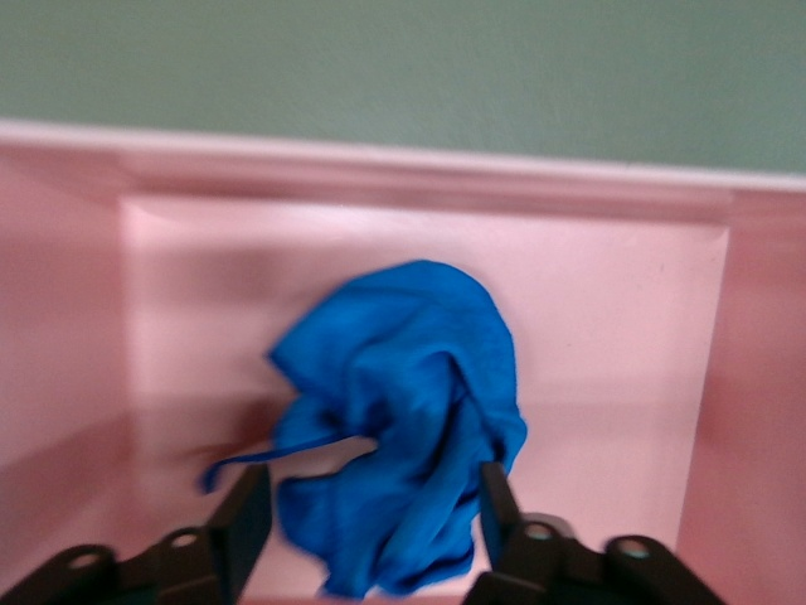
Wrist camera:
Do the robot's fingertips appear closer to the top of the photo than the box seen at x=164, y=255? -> No.
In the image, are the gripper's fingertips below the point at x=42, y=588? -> No.
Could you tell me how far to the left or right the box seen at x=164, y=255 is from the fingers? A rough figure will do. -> 4 inches left, more or less.
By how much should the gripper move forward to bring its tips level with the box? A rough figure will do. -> Approx. 3 inches.
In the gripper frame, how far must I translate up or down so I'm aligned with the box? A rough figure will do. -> Go 3 inches up.
